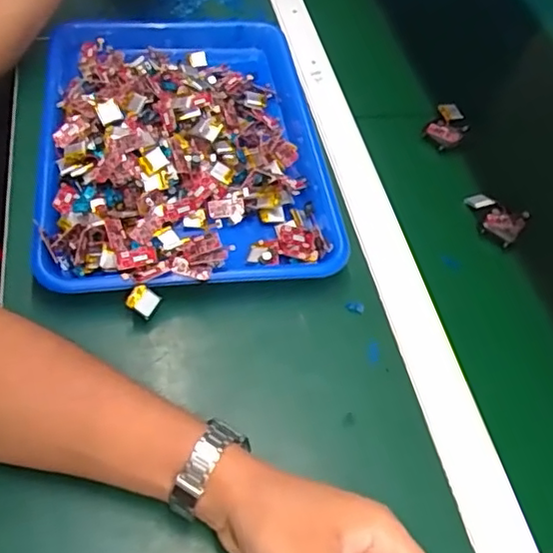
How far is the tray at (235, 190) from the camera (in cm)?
56.9
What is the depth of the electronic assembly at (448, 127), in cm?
61.5
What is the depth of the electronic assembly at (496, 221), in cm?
55.2
